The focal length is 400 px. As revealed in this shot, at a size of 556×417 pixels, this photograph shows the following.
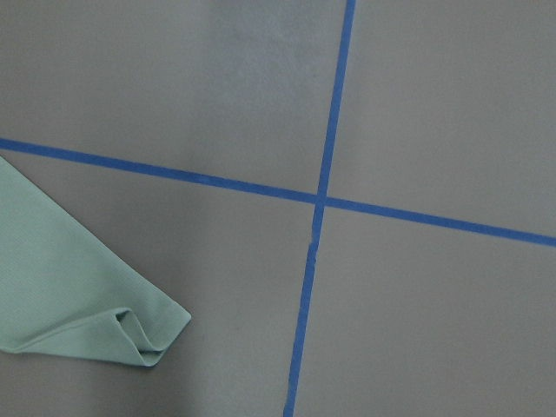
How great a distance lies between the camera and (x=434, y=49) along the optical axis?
44.3 cm

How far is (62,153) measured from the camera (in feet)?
1.280

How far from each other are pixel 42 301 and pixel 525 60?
568mm

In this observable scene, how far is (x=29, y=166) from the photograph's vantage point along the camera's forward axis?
386 millimetres

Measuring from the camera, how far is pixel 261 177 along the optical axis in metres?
0.409

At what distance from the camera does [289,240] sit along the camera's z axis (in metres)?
0.407

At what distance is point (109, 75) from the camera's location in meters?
0.402

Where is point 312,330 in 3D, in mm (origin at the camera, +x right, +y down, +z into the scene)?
(33, 123, 401)

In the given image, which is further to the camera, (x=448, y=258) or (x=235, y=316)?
(x=448, y=258)

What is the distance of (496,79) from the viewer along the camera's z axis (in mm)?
448

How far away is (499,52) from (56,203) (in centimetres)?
49.8

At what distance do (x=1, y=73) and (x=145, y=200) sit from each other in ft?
0.614

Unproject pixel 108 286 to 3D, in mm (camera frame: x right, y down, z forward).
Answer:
(-163, 75, 383)

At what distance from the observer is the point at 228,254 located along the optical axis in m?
0.399

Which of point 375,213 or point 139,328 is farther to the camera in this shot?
point 375,213

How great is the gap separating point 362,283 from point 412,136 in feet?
0.543

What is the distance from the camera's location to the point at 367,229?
41.7cm

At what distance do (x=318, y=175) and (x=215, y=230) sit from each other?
0.119m

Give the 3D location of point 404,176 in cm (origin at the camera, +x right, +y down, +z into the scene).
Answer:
(13.3, -3.2, 42.6)

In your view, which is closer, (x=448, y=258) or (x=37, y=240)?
(x=37, y=240)

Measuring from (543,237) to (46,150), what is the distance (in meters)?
0.524
